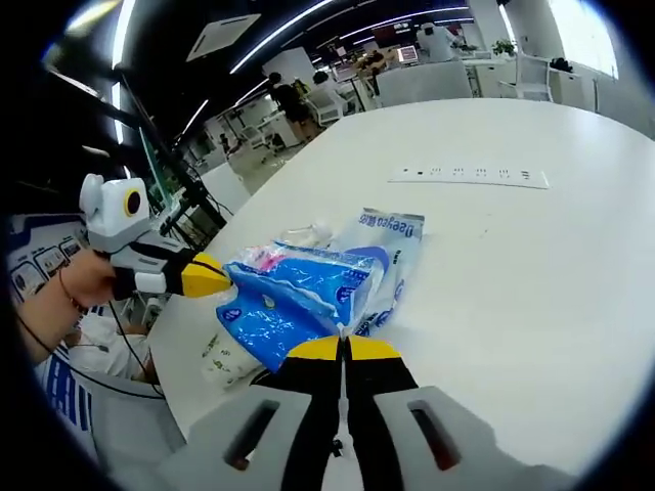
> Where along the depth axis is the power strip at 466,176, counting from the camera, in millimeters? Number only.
305
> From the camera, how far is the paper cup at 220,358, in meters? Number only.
0.184
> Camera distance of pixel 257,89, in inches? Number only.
169.6
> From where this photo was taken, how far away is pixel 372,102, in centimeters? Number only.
315.3
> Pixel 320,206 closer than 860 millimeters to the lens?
yes
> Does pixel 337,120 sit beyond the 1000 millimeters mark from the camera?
yes
